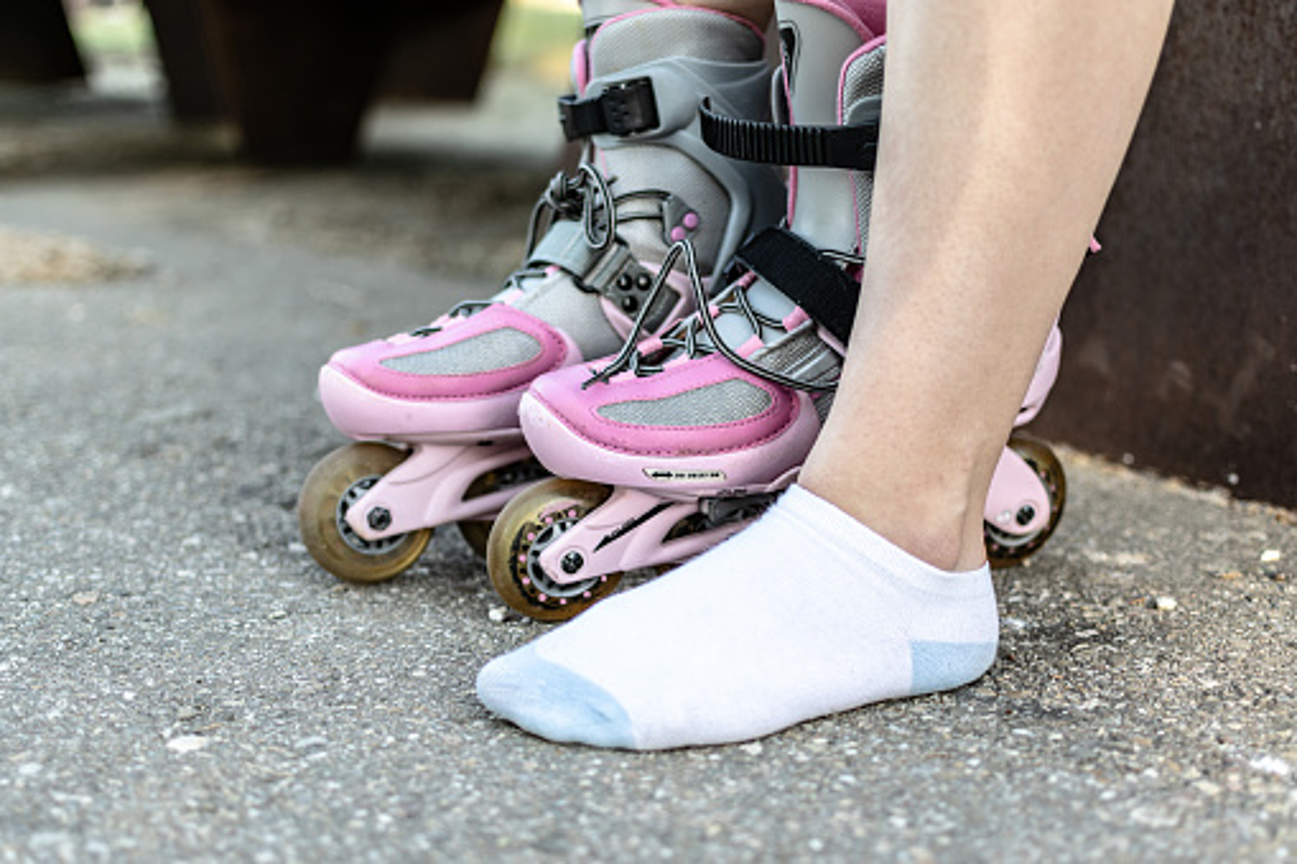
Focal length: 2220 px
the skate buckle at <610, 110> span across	2.6 cm
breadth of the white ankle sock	8.2 cm
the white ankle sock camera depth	94.0 cm
